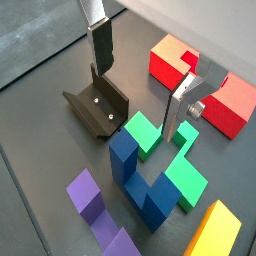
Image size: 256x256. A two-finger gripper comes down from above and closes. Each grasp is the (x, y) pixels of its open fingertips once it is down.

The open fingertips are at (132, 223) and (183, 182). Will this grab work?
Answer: Yes

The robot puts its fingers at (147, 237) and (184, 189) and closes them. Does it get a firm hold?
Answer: No

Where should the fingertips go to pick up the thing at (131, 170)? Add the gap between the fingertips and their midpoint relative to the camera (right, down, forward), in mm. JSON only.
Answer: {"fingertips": [[132, 209], [167, 171]], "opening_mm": 65, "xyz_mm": [35, 65, 216]}

